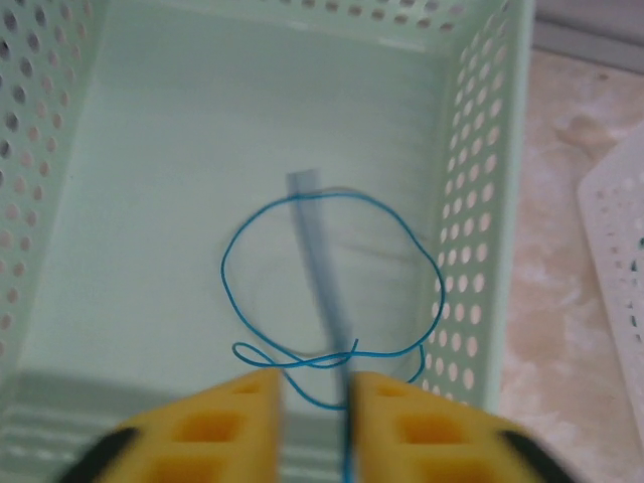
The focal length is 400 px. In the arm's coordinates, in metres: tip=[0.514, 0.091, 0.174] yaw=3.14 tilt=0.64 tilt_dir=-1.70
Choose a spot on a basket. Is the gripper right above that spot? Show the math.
Basket: pixel (483, 151)
Where the gripper would land: (294, 344)
Gap right in the picture ≈ 0.094 m
Gap up in the picture ≈ 0.101 m
Picture right, in the arm's axes = (cos(yaw), sin(yaw)) = (cos(3.14), sin(3.14)) = (-1.000, 0.002)
Picture up, in the arm's axes = (-sin(yaw), cos(yaw)) = (-0.002, -1.000)
Move = gap right × picture right + gap up × picture up = 0.094 × (-1.000, 0.002) + 0.101 × (-0.002, -1.000) = (-0.094, -0.101) m
Goal = tip + move = (0.514, 0.091) + (-0.094, -0.101) = (0.420, -0.010) m
Length of the move = √((-0.094)² + (-0.101)²) = 0.138 m
Lined up (within 0.02 m)? 0.138 ≥ 0.02, so no
